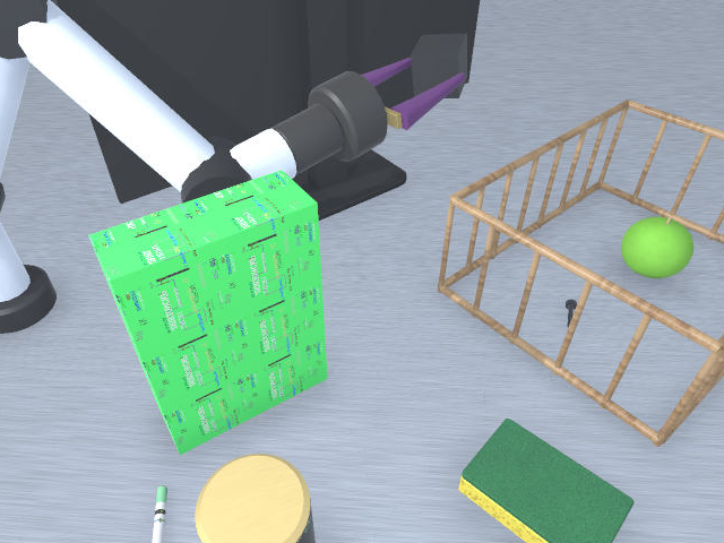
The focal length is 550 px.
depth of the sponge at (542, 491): 44.4 centimetres.
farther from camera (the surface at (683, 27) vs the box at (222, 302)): The surface at (683, 27).
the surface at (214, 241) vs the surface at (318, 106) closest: The surface at (214, 241).
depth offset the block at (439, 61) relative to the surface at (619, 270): -11.6 centimetres.
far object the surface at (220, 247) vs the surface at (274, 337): The surface at (274, 337).
